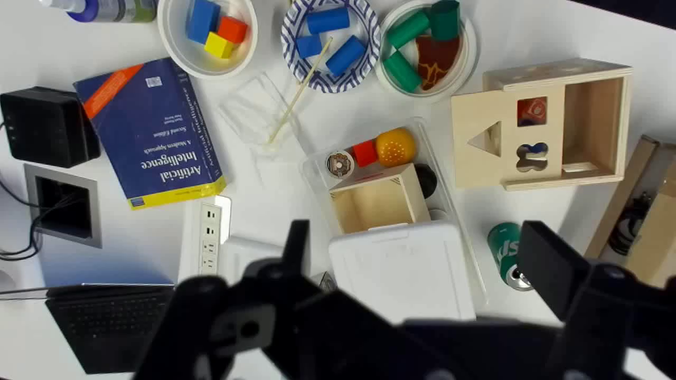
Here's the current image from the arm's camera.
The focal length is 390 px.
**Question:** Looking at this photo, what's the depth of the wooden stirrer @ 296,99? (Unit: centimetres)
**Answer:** 62.6 cm

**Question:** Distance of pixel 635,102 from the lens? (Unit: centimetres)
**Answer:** 58.0 cm

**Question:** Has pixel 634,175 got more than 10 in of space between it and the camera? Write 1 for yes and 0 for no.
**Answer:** 1

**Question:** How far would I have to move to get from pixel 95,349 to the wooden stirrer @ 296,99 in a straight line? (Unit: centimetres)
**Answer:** 75.2 cm

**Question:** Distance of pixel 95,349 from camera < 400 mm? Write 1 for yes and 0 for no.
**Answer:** 0

